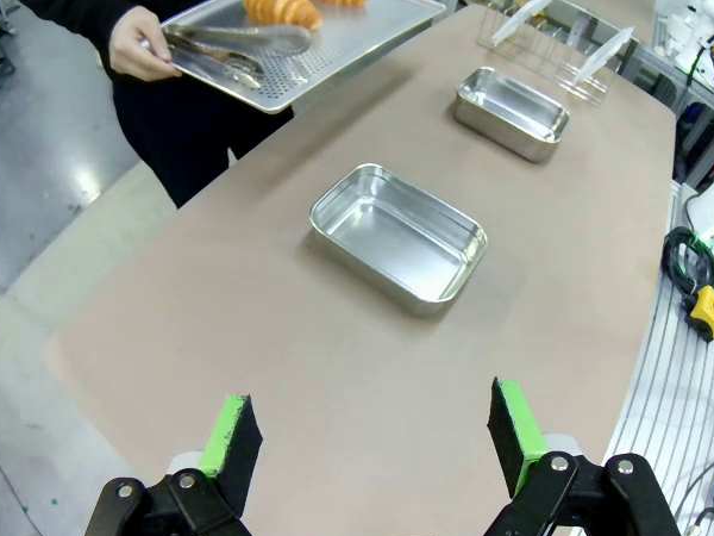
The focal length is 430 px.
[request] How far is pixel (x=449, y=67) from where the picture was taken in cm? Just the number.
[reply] 75.7
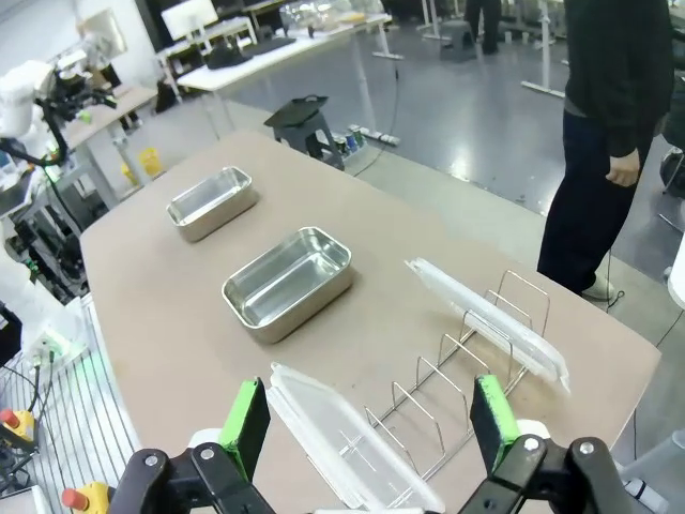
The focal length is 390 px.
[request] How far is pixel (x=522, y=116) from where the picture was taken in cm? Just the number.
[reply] 256.2
